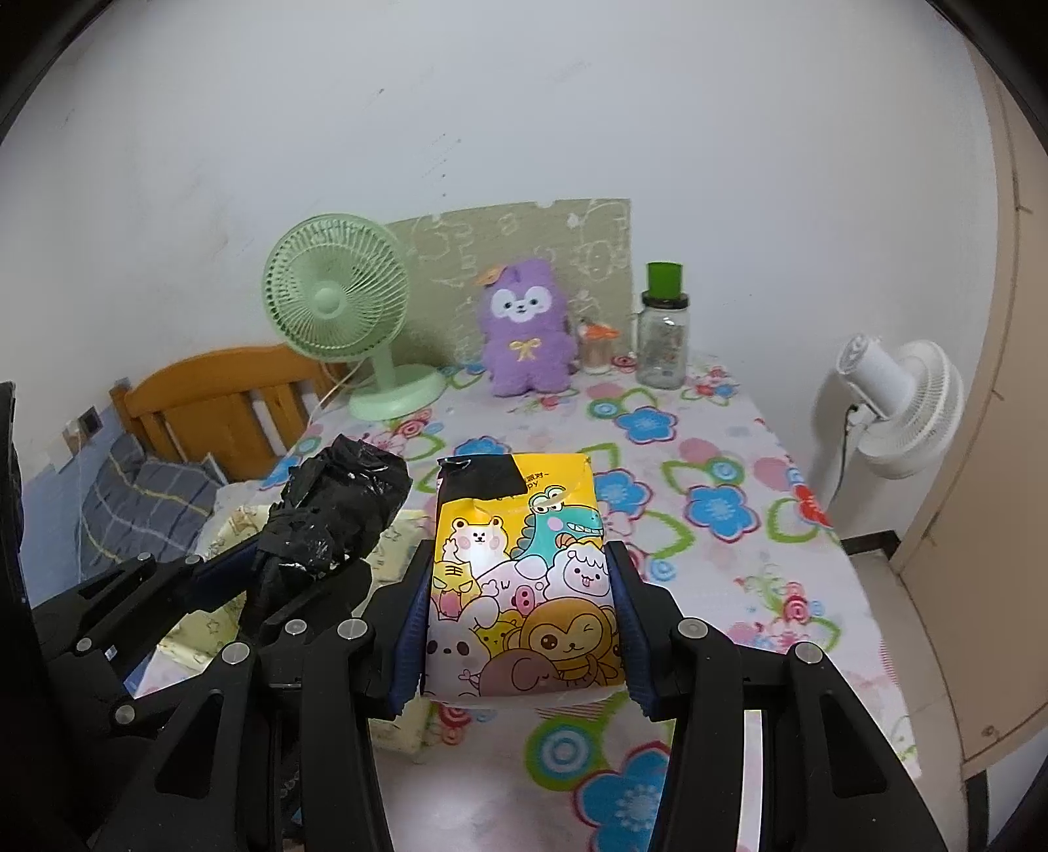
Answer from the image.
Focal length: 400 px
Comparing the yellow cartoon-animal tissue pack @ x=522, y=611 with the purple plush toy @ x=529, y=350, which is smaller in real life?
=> The yellow cartoon-animal tissue pack
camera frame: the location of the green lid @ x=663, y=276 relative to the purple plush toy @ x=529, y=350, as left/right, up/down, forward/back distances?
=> Right 7.3 inches, up 3.7 inches, back 3.1 inches
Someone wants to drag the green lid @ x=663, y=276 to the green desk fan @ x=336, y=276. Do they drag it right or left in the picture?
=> Left
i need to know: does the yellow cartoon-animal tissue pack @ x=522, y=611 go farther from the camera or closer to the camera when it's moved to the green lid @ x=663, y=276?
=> Farther
